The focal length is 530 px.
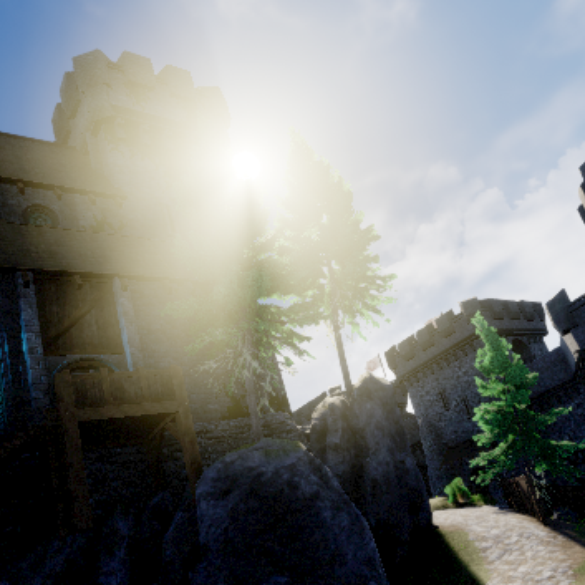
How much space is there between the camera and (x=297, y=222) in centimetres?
2371

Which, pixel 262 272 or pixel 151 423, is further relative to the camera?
pixel 262 272

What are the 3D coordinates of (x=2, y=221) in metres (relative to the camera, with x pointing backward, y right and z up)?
(-21.49, -10.59, 2.45)

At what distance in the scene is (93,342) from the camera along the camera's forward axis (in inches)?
737

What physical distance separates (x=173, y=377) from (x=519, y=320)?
126 feet

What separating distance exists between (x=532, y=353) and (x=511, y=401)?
22.4m

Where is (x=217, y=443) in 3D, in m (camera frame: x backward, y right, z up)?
(-18.53, -2.58, -5.36)

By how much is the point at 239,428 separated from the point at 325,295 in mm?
7676

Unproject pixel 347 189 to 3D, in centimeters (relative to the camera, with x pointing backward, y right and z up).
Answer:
(-2492, 260, 457)

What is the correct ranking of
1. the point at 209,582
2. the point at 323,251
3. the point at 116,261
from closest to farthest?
the point at 209,582 < the point at 116,261 < the point at 323,251

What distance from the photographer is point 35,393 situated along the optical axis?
16525mm

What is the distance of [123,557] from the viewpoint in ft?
45.8

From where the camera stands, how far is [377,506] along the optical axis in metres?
18.8

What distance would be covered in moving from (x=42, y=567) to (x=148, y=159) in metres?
20.3

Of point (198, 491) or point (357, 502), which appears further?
point (357, 502)

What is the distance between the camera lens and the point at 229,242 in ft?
59.0

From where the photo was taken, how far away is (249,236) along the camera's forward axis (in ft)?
63.2

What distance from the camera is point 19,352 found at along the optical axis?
17.4m

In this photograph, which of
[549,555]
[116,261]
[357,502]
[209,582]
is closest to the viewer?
[209,582]

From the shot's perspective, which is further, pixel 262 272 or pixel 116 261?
pixel 116 261

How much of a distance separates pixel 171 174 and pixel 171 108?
13.2 feet

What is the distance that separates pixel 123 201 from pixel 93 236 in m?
4.30

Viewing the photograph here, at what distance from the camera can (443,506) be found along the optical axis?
28.7 m
